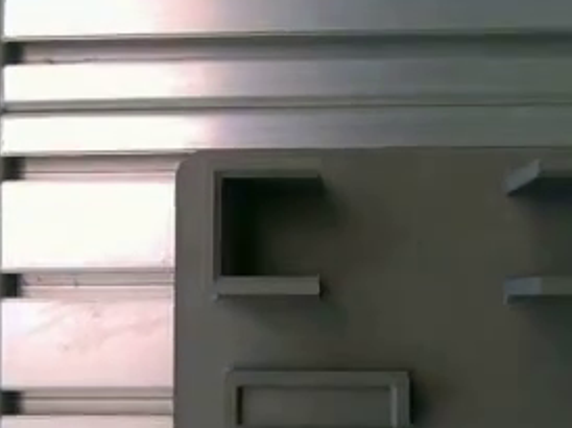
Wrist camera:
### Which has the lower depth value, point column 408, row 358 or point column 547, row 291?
point column 547, row 291

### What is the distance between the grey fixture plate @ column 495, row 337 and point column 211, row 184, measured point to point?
106 mm

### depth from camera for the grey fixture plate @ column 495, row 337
267 mm

